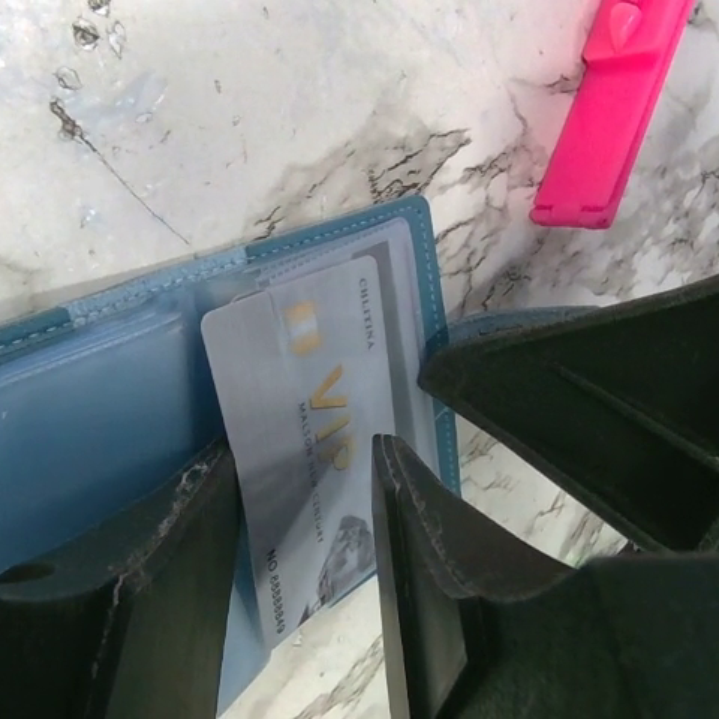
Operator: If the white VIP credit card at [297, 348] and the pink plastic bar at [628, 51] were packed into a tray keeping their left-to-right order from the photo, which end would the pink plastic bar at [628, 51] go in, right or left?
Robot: right
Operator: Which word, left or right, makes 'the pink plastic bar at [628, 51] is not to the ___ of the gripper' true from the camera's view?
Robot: left
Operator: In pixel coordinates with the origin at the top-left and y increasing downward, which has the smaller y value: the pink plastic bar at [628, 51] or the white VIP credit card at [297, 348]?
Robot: the pink plastic bar
